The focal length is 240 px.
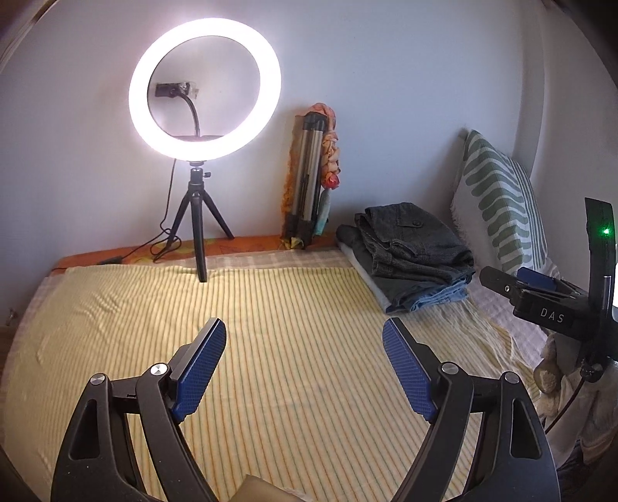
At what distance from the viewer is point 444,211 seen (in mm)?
743

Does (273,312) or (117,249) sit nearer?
(273,312)

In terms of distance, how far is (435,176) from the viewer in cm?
63.9

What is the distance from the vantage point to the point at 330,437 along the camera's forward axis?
0.20 meters

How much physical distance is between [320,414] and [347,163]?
19.89 inches

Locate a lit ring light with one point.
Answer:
[205,91]

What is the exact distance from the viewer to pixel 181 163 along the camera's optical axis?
402 millimetres

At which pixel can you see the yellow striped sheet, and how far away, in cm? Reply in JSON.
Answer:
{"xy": [270, 348], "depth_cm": 29.5}

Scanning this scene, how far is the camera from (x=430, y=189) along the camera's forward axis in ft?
2.17

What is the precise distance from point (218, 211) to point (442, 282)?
45.0cm

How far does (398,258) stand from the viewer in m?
0.38

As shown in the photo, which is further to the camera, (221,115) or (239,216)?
(239,216)

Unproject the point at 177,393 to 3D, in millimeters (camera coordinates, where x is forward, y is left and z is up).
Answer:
(61, 42, -45)

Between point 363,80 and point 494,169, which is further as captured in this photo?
point 494,169

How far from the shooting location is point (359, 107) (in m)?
0.45

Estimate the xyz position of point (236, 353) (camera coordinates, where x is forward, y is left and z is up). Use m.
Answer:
(0.278, 0.088, -0.123)

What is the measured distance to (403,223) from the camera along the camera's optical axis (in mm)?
490

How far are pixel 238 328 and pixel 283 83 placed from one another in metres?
0.45

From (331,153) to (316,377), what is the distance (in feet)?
1.29
